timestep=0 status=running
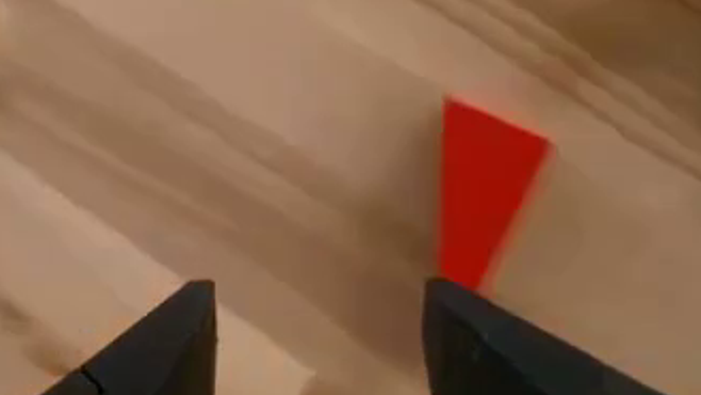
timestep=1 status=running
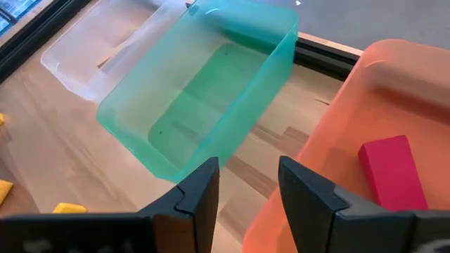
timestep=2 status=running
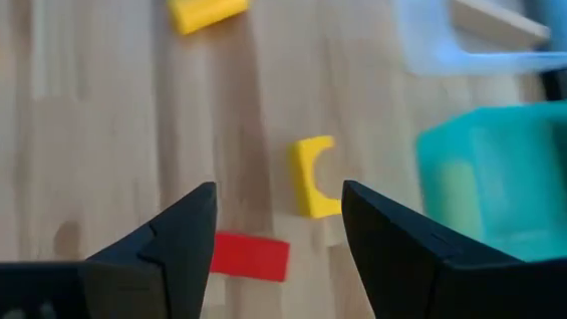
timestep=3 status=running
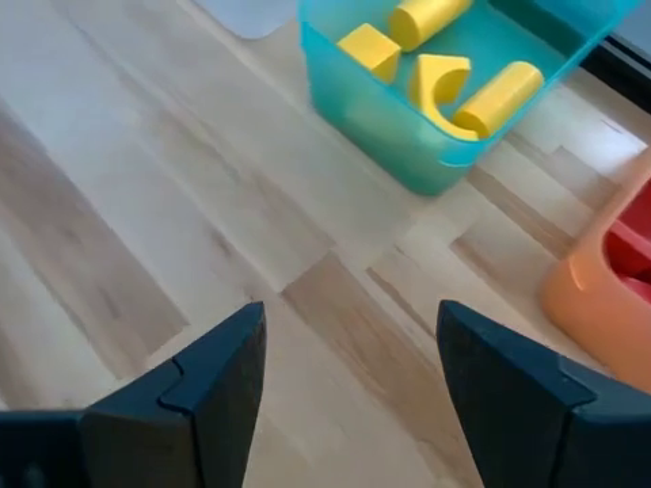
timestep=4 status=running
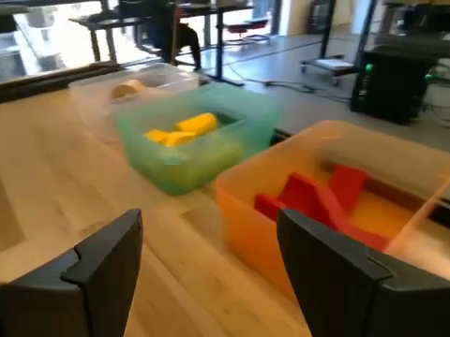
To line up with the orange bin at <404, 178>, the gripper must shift right.
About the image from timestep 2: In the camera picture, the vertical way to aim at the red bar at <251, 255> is down.
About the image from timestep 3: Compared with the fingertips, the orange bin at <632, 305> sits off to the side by 12.1 cm to the right.
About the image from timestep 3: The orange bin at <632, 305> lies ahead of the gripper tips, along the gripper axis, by 6.5 cm.
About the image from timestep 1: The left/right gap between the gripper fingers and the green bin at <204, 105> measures 4.0 cm to the left.
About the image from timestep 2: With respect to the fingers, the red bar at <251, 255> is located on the left.
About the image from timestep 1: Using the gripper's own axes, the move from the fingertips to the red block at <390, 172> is 10.9 cm to the right, 3.5 cm down and 5.1 cm forward.
